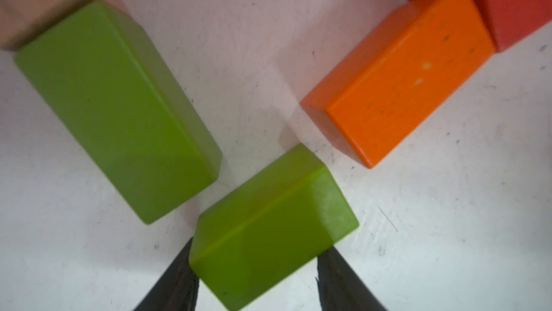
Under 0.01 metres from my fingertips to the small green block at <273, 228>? no
